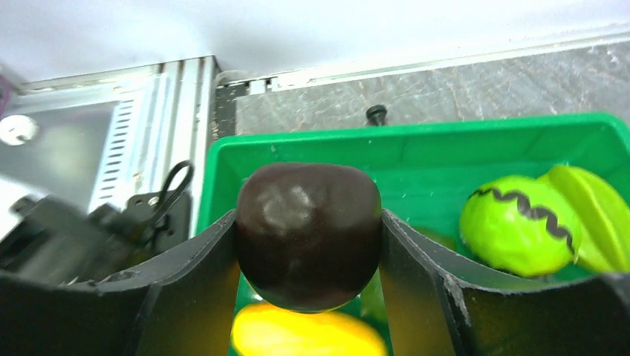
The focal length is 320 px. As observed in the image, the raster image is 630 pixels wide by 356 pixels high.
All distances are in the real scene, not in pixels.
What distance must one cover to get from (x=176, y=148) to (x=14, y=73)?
288 mm

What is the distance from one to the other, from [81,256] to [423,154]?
0.929ft

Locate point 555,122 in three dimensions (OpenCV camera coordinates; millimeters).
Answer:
(213, -50, 280)

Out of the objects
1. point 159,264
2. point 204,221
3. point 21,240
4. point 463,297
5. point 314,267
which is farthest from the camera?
point 204,221

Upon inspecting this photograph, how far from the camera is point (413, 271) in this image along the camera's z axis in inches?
3.62

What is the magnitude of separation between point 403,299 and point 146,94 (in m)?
0.44

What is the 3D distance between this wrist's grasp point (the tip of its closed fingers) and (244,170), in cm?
20.2

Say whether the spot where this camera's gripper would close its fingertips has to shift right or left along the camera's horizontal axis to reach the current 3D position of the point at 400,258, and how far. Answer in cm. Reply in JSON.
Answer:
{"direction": "right", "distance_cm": 3.0}

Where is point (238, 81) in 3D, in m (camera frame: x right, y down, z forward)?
(-0.107, -0.140, 0.455)

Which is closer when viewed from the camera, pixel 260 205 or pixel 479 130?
pixel 260 205

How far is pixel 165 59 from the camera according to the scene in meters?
0.45

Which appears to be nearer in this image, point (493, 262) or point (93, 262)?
point (93, 262)

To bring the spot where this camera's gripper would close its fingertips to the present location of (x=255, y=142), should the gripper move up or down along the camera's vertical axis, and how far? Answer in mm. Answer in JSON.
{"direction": "up", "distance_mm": 51}

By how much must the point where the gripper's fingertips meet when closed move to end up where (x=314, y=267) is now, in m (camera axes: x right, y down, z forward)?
(0.002, 0.014, -0.038)

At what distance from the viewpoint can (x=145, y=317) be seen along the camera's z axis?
6.0cm

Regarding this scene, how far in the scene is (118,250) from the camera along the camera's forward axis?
0.635ft

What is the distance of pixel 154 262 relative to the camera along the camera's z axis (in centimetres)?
8.5

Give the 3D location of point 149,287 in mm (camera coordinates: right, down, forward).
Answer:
(-32, 21, 63)

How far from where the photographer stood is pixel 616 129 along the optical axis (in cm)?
27.1

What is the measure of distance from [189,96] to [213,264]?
0.38 metres

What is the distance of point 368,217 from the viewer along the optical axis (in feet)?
0.39

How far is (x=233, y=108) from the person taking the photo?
1.399 ft

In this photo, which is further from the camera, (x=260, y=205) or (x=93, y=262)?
(x=93, y=262)

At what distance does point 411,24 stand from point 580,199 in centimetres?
30.9

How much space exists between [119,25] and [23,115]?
0.17 metres

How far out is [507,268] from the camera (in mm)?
237

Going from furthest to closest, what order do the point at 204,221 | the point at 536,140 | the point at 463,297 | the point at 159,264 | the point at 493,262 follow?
the point at 536,140 > the point at 204,221 > the point at 493,262 > the point at 159,264 > the point at 463,297
